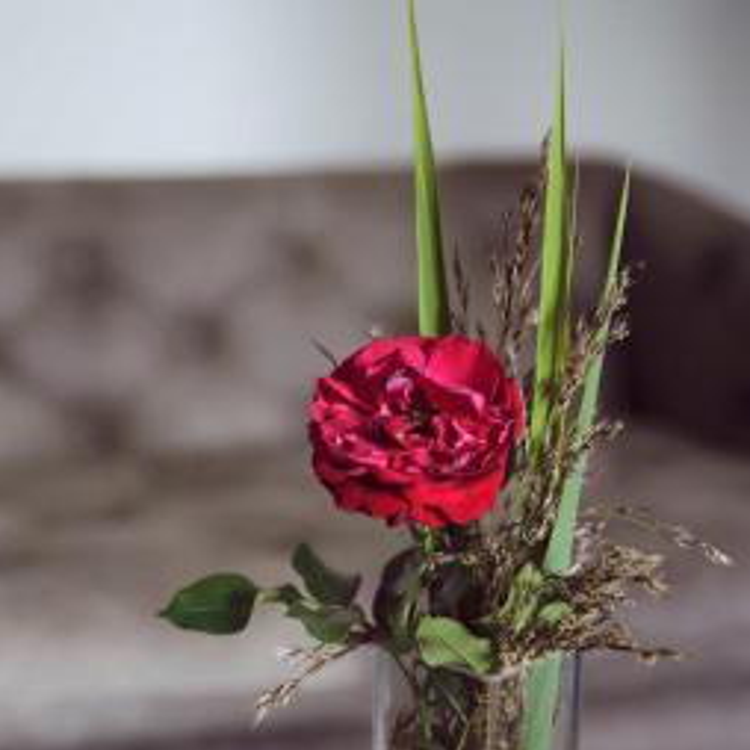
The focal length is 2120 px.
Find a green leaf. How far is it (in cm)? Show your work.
Location: (553, 267)
Opposite edges: (532, 453), (562, 45)
Span in pixels = sqrt((562 - 532)**2 + (453 - 45)**2) = 409 px
Physical span ~ 15.6 cm
Distance = focal length * physical span / span in pixels = 2120 * 15.6 / 409 = 80.9 cm
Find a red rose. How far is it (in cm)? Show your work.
Location: (417, 429)
Opposite edges: (311, 444), (524, 414)
Span in pixels = sqrt((524 - 311)**2 + (444 - 414)**2) = 215 px
Physical span ~ 7.8 cm
Distance = focal length * physical span / span in pixels = 2120 * 7.8 / 215 = 76.9 cm
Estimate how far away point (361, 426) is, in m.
0.77
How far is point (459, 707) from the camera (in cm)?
82.0
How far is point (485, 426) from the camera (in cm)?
75.8
